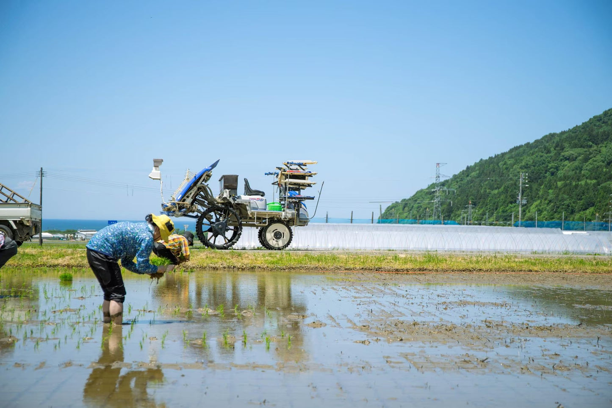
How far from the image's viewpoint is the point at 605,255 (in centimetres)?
2866

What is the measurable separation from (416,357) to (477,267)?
1328cm

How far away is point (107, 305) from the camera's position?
26.3ft

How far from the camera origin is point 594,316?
9.78 meters

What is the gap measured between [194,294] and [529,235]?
26.9 m

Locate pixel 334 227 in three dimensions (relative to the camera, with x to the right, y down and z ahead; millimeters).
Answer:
(1761, 1450, 34094)

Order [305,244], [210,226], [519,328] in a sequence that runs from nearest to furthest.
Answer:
[519,328], [210,226], [305,244]

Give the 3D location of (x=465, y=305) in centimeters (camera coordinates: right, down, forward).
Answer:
(307, 196, 1076)

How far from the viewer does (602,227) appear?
68.6 m

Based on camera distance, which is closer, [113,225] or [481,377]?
[481,377]

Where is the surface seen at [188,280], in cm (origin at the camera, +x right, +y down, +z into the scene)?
(-295, 191, 1397)

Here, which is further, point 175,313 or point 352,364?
point 175,313

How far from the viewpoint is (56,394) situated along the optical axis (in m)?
4.98

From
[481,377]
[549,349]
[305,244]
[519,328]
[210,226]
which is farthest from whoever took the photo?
[305,244]

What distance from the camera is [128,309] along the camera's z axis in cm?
920

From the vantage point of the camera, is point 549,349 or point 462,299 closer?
point 549,349

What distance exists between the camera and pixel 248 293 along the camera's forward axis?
38.7 feet

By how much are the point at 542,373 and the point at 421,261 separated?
13802 mm

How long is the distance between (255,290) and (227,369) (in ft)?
21.6

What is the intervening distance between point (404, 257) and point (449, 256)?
2575mm

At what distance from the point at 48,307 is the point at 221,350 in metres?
4.31

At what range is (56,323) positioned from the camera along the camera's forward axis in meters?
8.00

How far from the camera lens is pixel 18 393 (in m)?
4.95
